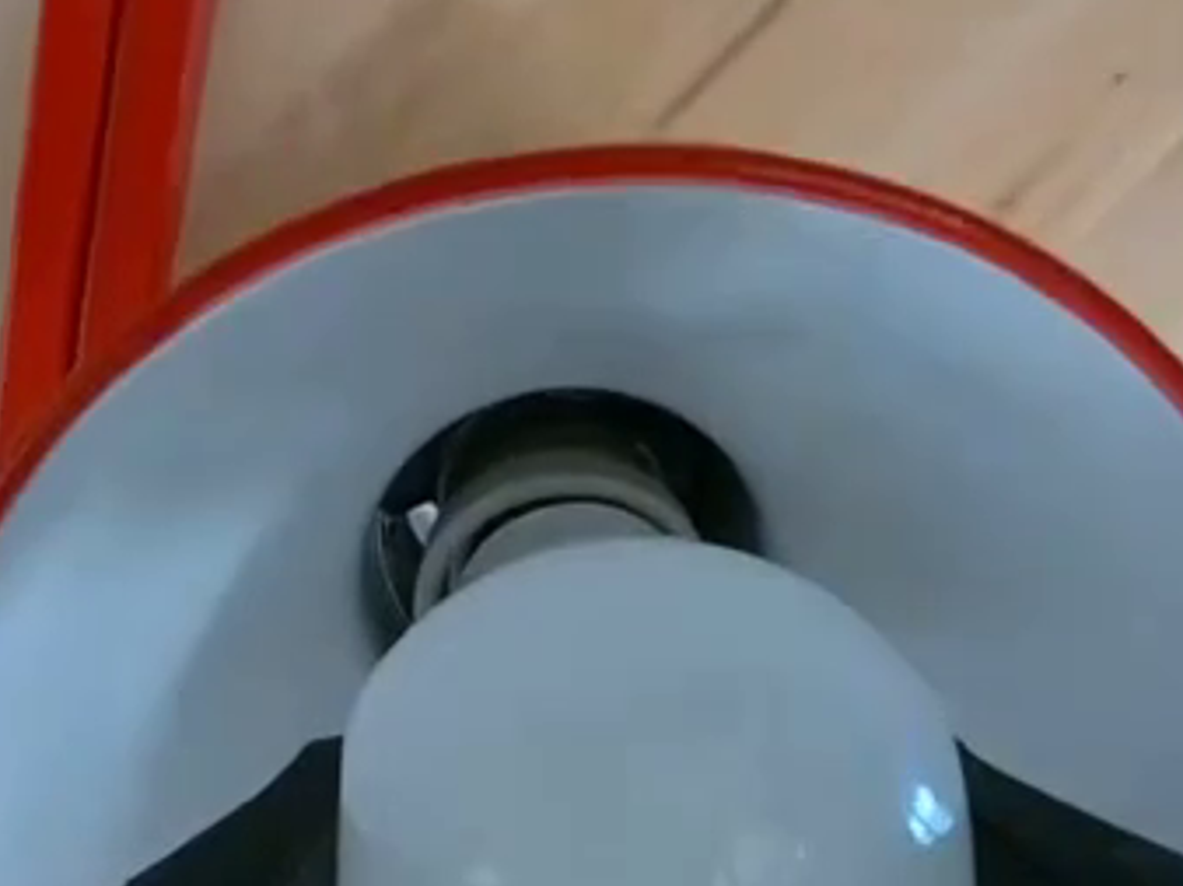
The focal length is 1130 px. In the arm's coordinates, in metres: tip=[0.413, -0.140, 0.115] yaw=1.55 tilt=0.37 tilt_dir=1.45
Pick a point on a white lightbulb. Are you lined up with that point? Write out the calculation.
White lightbulb: at (642, 835)
Spot straight below the gripper: (642, 786)
Offset right in the picture ≈ -0.010 m
Offset up in the picture ≈ 0.011 m (as if seen from straight overhead; perspective puts the point's pixel below the landing spot)
Picture right, in the arm's axes = (cos(yaw), sin(yaw)) = (cos(1.55), sin(1.55)) = (0.021, 1.000)
Picture up, in the arm's axes = (-sin(yaw), cos(yaw)) = (-1.000, 0.021)
Move = offset right × picture right + offset up × picture up = -0.010 × (0.021, 1.000) + 0.011 × (-1.000, 0.021) = (-0.011, -0.010) m
New position = tip + move = (0.413, -0.140) + (-0.011, -0.010) = (0.402, -0.150) m
Distance to move = √((-0.011)² + (-0.010)²) = 0.015 m
Lined up (within 0.02 m)? 0.015 < 0.02, so yes
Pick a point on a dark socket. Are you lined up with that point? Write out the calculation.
Dark socket: at (568, 488)
Spot straight below the gripper: (642, 786)
Offset right in the picture ≈ 0.002 m
Offset up in the picture ≈ 0.024 m
Picture right, in the arm's axes = (cos(yaw), sin(yaw)) = (cos(1.55), sin(1.55)) = (0.021, 1.000)
Picture up, in the arm's axes = (-sin(yaw), cos(yaw)) = (-1.000, 0.021)
Move = offset right × picture right + offset up × picture up = 0.002 × (0.021, 1.000) + 0.024 × (-1.000, 0.021) = (-0.024, 0.003) m
New position = tip + move = (0.413, -0.140) + (-0.024, 0.003) = (0.389, -0.137) m
Distance to move = √((-0.024)² + 0.003²) = 0.024 m
Lined up (within 0.02 m)? 0.024 ≥ 0.02, so no
